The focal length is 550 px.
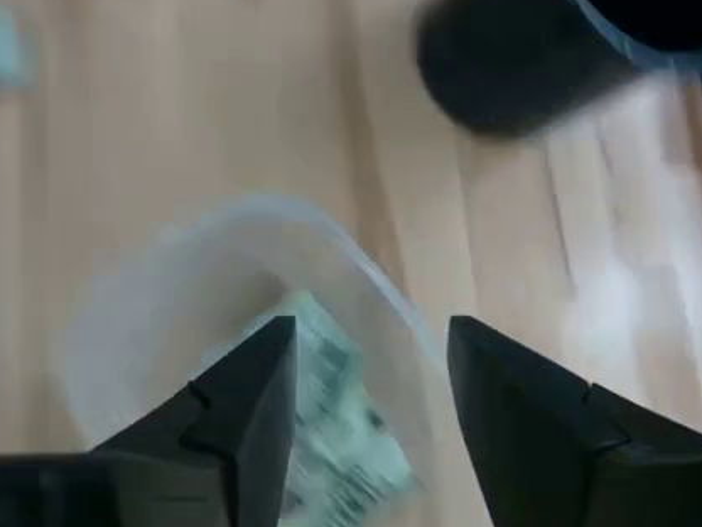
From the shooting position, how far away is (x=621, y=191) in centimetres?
29.1

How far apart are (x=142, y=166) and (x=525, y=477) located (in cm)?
17.0

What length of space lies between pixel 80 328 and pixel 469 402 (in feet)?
0.459

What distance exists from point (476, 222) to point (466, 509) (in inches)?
4.75

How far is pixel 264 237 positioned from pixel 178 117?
5.6 cm

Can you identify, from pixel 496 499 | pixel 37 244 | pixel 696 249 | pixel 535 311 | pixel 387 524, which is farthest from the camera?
pixel 696 249

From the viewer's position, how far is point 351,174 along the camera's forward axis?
23.0 centimetres

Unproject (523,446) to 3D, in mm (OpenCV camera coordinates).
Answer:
(24, 25, 76)

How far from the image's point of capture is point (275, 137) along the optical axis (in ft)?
0.720

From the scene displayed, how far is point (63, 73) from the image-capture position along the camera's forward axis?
191mm

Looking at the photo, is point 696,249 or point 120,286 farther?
point 696,249

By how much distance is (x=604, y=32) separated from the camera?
17.5 cm

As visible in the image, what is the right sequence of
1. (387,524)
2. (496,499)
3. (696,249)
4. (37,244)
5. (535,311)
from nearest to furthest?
1. (496,499)
2. (37,244)
3. (387,524)
4. (535,311)
5. (696,249)

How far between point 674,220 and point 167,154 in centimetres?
26.5

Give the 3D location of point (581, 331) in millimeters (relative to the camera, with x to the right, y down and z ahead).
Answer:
(109, 32, 264)

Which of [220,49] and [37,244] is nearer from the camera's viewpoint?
[37,244]

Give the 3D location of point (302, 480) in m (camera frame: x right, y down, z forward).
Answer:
(-0.017, 0.075, 0.191)

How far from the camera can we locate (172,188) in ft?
0.657

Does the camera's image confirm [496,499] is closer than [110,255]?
Yes

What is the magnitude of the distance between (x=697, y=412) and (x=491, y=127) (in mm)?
182

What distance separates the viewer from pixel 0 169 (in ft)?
0.585

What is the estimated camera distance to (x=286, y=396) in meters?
0.092

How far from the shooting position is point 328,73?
23.4cm
